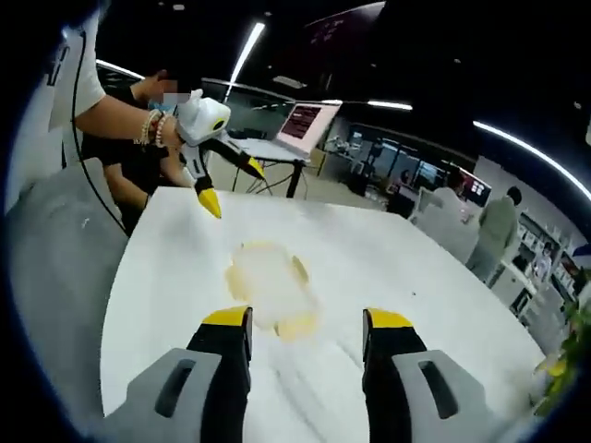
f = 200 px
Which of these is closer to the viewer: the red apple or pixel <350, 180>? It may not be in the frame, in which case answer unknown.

unknown

